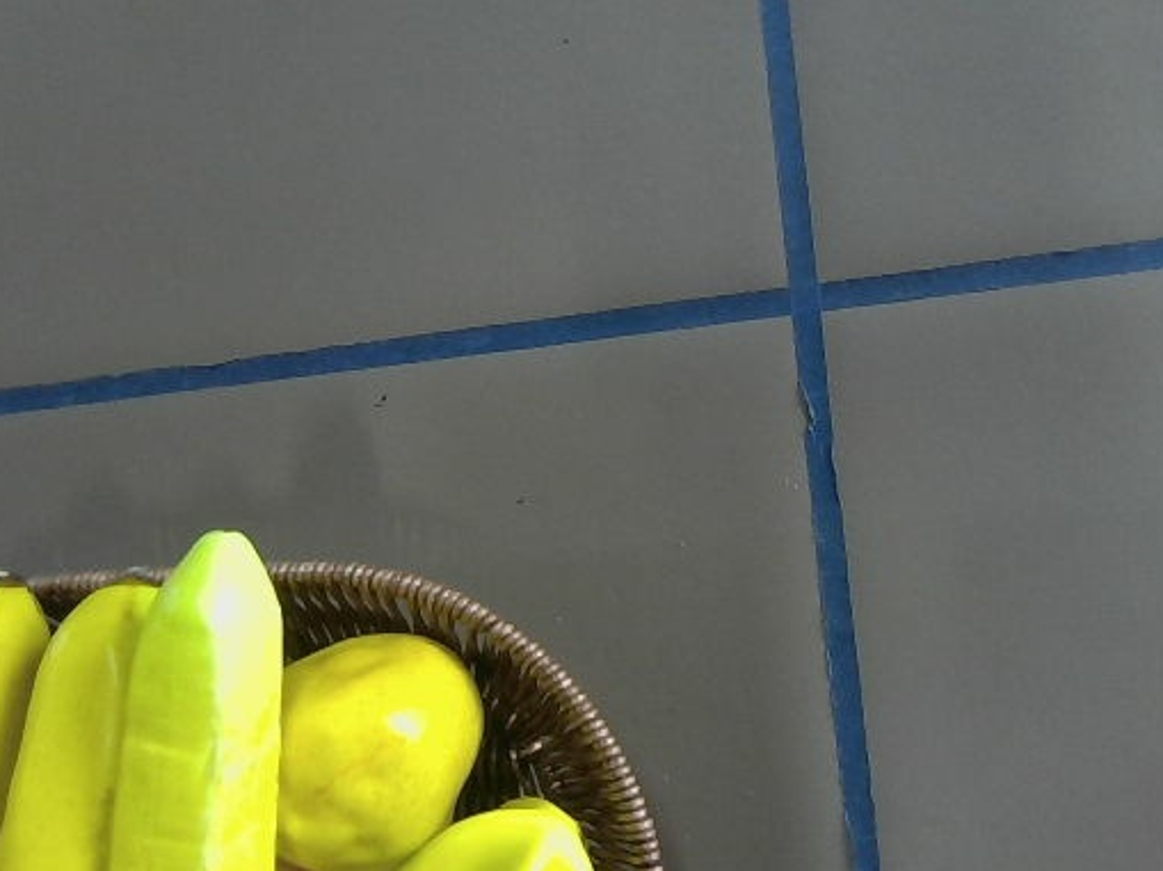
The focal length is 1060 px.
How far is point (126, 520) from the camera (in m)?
0.41
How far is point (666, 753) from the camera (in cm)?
36.9
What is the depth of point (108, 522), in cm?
40.6
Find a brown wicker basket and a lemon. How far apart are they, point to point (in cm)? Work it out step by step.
Brown wicker basket: at (549, 744), depth: about 35.6 cm
Lemon: at (382, 709), depth: about 30.8 cm
Gap across the image: about 4.9 cm
Depth gap = 35.6 - 30.8 = 4.8 cm
Total distance = sqrt(gap across the image^2 + depth gap^2) = sqrt(4.9^2 + 4.8^2) = 6.9 cm
